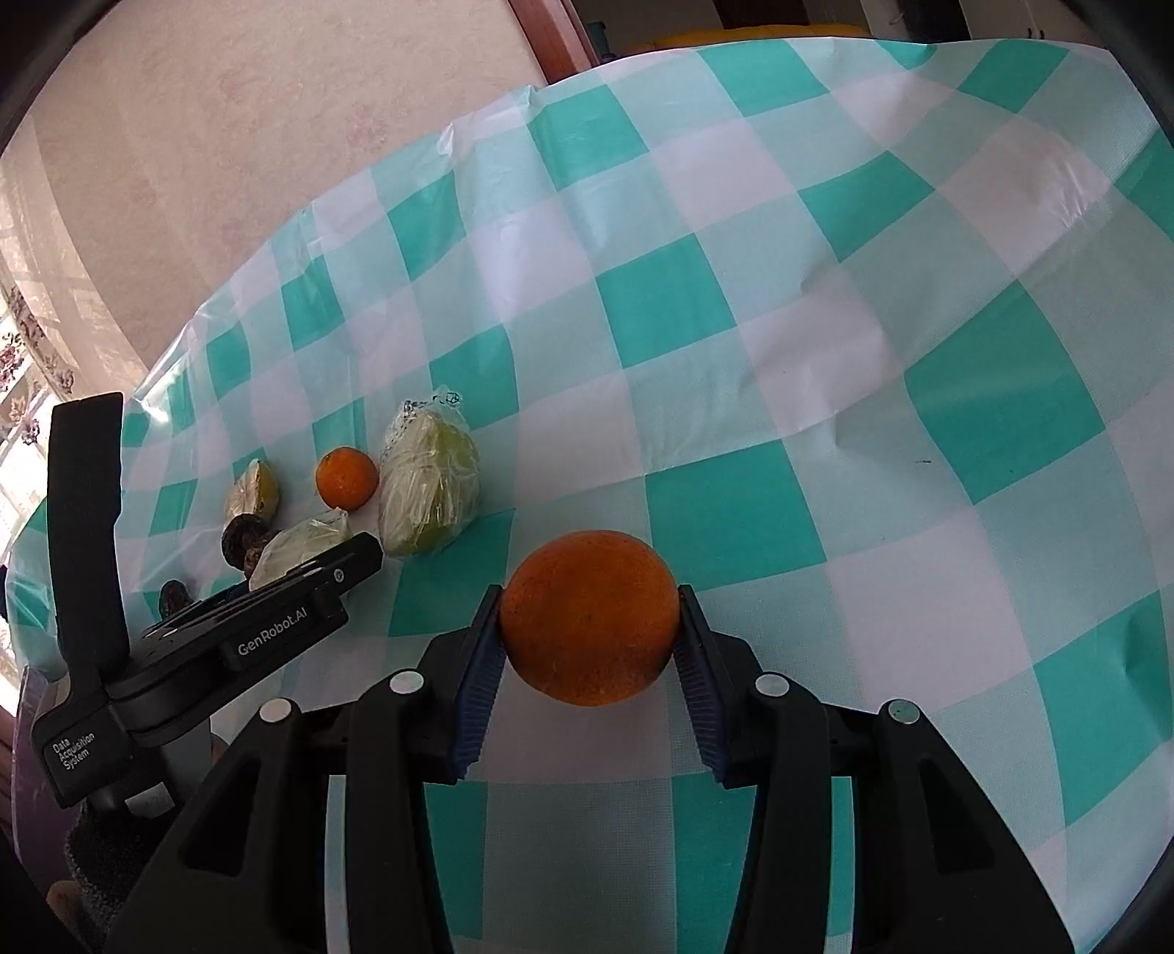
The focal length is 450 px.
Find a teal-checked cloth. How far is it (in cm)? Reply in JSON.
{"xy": [825, 319], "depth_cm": 15.7}
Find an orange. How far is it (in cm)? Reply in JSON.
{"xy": [588, 614], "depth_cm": 9.6}
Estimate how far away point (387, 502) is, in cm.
18.0
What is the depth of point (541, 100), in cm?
19.2
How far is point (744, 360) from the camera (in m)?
0.183
